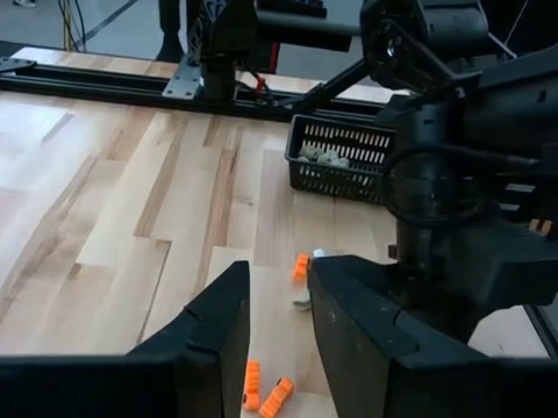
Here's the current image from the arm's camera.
Input: What's the distance to pixel (55, 26) from the camera position? A rough figure will do.
Output: It's 297 centimetres away.
Input: What depth does the camera see pixel (92, 66) at? A rough figure will do.
Output: 65 centimetres.
Input: Could you check which is nearer to the camera, pixel (74, 37) or pixel (126, 294)?
Output: Looks like pixel (126, 294).
Input: Which object has the greater depth, pixel (496, 223) or pixel (64, 130)?
Output: Pixel (64, 130), I'd say.
Input: At what distance from the camera does pixel (472, 287) appear? A rough figure will do.
Output: 23 centimetres.
